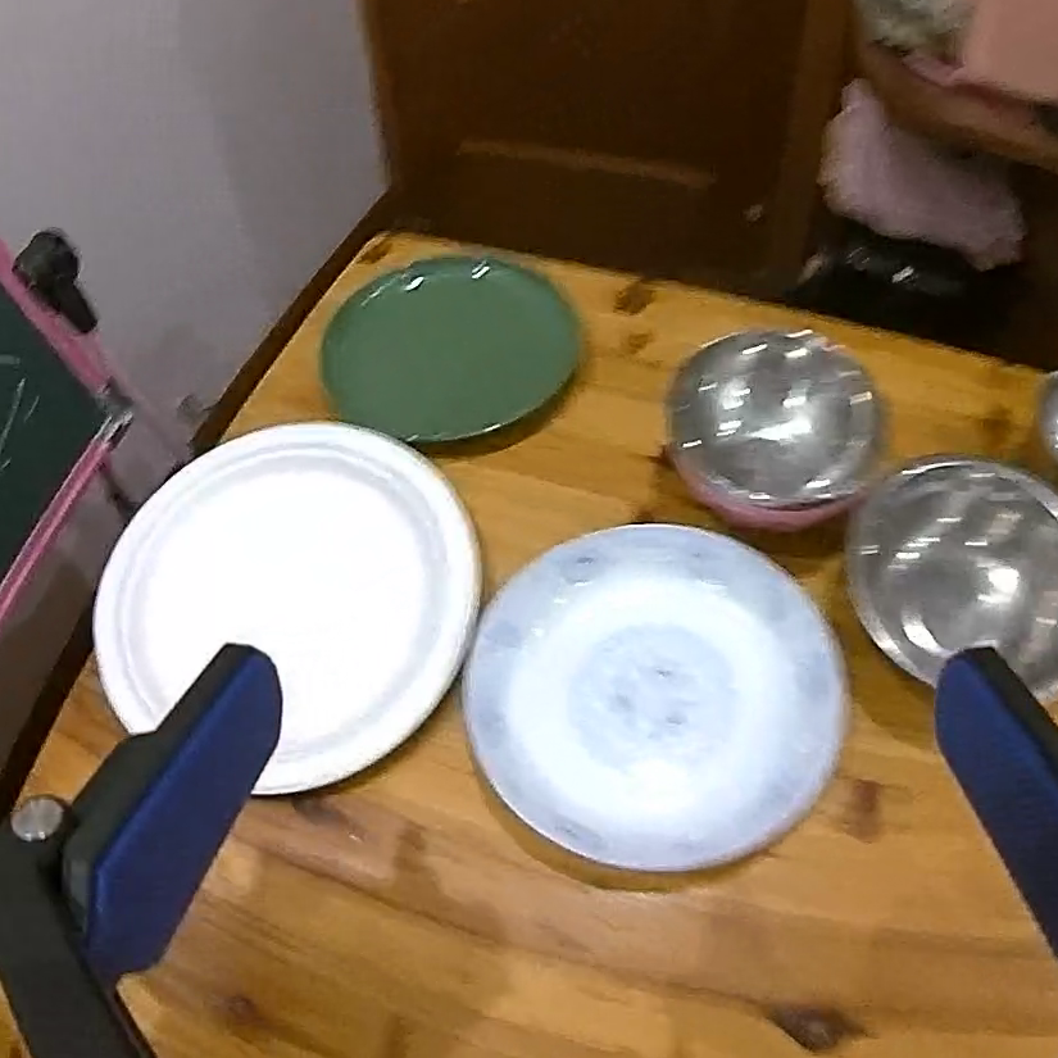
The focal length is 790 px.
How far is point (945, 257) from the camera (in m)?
1.04
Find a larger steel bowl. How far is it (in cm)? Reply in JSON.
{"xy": [975, 573], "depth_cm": 40.8}
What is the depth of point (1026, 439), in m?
0.46
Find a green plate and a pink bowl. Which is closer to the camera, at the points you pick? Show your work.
Green plate: pixel (453, 349), depth ≈ 52.7 cm
Pink bowl: pixel (754, 513), depth ≈ 39.3 cm
Depths: 39.3 < 52.7
Closer to the camera: pink bowl
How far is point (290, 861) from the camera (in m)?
0.31
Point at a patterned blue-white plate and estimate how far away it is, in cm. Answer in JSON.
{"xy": [654, 695], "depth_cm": 37.2}
